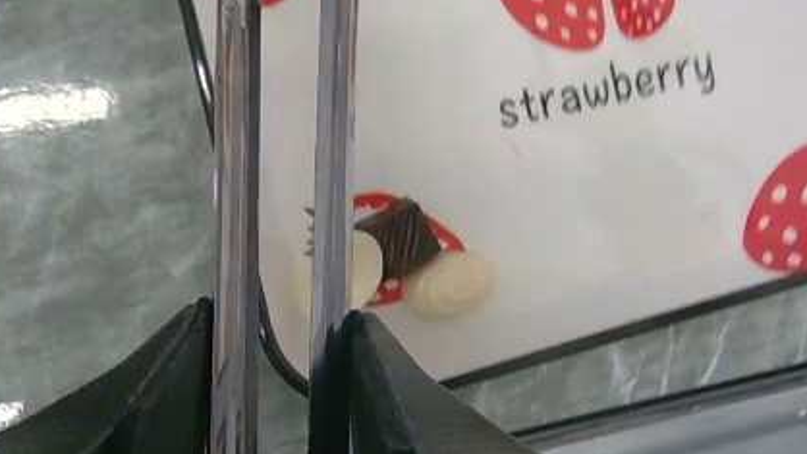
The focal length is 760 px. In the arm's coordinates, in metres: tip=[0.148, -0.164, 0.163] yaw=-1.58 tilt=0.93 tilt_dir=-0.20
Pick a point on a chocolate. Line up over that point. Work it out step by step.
Chocolate: pixel (402, 230)
Going straight down, the gripper lands at: (204, 287)
Offset right in the picture ≈ 0.075 m
Offset up in the picture ≈ 0.024 m
Picture right, in the arm's axes = (cos(yaw), sin(yaw)) = (cos(-1.58), sin(-1.58)) = (-0.009, -1.000)
Picture up, in the arm's axes = (-sin(yaw), cos(yaw)) = (1.000, -0.009)
Move = offset right * picture right + offset up * picture up = 0.075 * (-0.009, -1.000) + 0.024 * (1.000, -0.009) = (0.023, -0.075) m
Target = tip + move = (0.148, -0.164) + (0.023, -0.075) = (0.171, -0.239) m
Distance to move = sqrt(0.023^2 + (-0.075)^2) = 0.078 m
Lined up to begin with (within 0.02 m)? 0.078 >= 0.02, so no
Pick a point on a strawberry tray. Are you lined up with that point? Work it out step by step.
Strawberry tray: pixel (647, 26)
Going straight down, the gripper lands at: (204, 287)
Offset right in the picture ≈ 0.193 m
Offset up in the picture ≈ 0.117 m
Picture right, in the arm's axes = (cos(yaw), sin(yaw)) = (cos(-1.58), sin(-1.58)) = (-0.009, -1.000)
Picture up, in the arm's axes = (-sin(yaw), cos(yaw)) = (1.000, -0.009)
Move = offset right * picture right + offset up * picture up = 0.193 * (-0.009, -1.000) + 0.117 * (1.000, -0.009) = (0.115, -0.194) m
Target = tip + move = (0.148, -0.164) + (0.115, -0.194) = (0.263, -0.358) m
Distance to move = sqrt(0.115^2 + (-0.194)^2) = 0.226 m
Lined up (within 0.02 m)? 0.226 >= 0.02, so no
